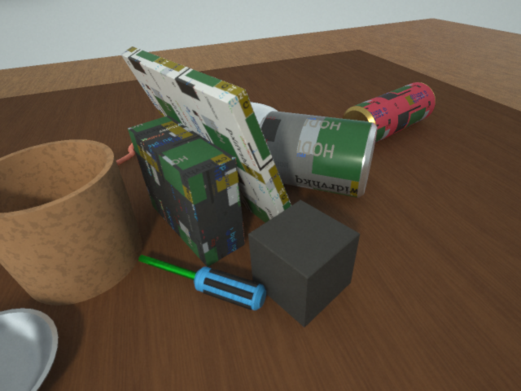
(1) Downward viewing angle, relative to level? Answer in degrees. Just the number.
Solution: 37
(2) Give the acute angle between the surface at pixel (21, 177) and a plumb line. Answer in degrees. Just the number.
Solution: 1
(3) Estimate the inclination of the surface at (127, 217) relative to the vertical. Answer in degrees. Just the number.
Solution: 1
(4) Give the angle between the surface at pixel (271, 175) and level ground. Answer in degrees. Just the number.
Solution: 90
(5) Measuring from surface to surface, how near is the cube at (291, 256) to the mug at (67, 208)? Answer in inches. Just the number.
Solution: 3.9
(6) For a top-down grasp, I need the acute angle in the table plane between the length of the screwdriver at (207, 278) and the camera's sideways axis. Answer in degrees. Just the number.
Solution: 23
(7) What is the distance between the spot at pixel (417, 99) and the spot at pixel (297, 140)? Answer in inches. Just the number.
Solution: 8.5
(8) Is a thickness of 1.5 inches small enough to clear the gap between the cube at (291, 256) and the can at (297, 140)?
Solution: Yes.
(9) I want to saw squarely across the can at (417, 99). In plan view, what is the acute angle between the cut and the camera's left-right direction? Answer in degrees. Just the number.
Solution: 55
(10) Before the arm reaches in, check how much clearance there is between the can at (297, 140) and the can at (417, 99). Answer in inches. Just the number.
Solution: 1.7
